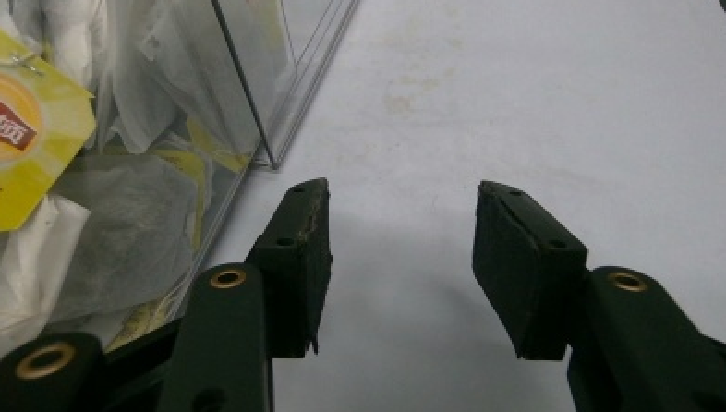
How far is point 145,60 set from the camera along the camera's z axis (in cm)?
9.1

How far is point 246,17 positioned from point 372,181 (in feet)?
0.214

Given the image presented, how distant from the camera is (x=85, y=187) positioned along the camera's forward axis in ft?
0.284

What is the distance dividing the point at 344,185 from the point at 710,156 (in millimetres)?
130

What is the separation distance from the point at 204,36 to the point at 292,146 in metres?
0.057

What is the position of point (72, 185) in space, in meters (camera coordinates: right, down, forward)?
(-0.060, -0.004, 0.084)

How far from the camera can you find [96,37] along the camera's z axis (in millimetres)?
83

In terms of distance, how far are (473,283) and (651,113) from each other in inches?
4.12

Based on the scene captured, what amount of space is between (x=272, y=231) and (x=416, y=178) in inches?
2.98

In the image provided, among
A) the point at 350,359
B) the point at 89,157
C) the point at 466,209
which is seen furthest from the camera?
the point at 466,209

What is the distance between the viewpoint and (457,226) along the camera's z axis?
13.0 cm

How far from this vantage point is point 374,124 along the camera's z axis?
0.521 feet

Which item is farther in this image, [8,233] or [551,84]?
[551,84]

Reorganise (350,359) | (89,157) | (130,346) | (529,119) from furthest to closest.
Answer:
1. (529,119)
2. (350,359)
3. (89,157)
4. (130,346)

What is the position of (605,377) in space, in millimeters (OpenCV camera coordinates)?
(37, 26, 61)

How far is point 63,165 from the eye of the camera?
7.7 centimetres

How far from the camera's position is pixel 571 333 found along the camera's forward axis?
71 mm

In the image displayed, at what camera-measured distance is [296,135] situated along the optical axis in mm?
158

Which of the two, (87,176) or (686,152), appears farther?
(686,152)

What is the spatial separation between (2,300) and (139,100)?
0.157 ft

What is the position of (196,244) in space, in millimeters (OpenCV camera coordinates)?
(-49, 11, 119)

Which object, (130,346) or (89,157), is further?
(89,157)

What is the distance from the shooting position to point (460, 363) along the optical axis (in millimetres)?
106
